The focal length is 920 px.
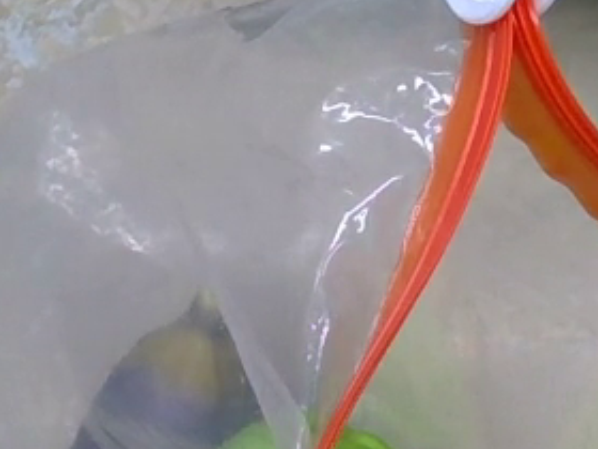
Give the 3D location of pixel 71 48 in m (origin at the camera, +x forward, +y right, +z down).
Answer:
(0.396, -0.093, -0.071)

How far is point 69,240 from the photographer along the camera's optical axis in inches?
14.76

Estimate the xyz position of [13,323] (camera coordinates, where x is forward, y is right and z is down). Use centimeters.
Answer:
(37.4, -11.4, 4.1)

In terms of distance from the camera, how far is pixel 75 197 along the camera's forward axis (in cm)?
37.9

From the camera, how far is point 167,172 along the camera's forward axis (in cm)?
37.2

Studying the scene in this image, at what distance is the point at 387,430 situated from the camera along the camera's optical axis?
13.92 inches

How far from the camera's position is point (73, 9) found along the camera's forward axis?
0.399 meters

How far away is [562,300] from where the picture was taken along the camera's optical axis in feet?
1.171

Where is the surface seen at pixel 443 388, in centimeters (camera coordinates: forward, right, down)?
(35.5, 5.7, 6.4)

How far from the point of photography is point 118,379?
0.358m

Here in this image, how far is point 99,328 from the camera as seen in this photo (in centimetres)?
36.4

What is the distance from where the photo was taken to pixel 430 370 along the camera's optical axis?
357 millimetres
